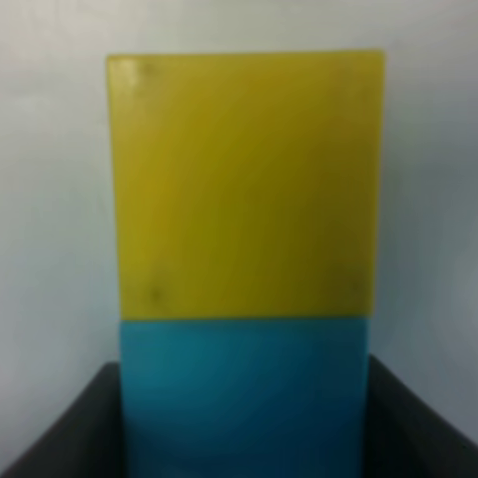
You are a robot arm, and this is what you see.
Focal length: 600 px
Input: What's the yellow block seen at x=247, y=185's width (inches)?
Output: 1.7 inches.
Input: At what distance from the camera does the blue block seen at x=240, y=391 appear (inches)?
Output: 4.1 inches.
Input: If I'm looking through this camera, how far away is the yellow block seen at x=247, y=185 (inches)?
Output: 3.8 inches.
